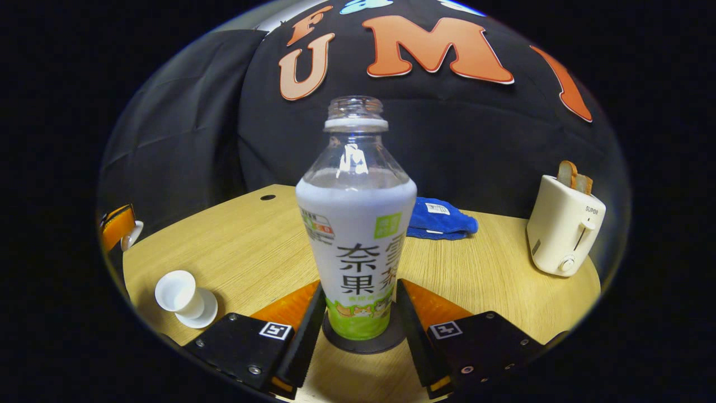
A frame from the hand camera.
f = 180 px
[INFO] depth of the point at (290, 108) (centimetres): 49.7
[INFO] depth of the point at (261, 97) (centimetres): 51.9
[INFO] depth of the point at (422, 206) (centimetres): 35.2
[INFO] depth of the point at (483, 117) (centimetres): 26.5
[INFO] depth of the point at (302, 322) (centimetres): 7.5
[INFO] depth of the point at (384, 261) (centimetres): 7.9
